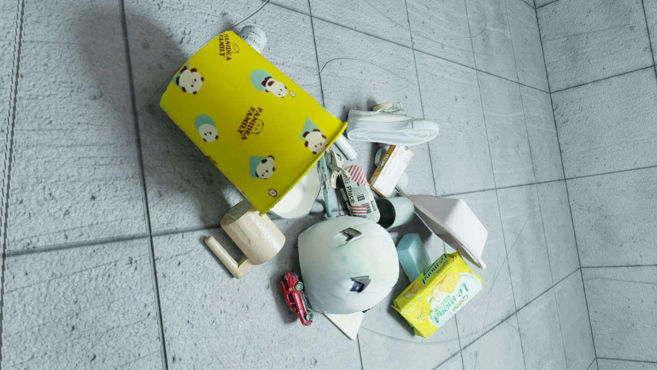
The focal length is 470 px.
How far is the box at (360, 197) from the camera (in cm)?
117.3
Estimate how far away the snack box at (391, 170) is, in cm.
129.6
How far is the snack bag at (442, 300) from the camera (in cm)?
129.2
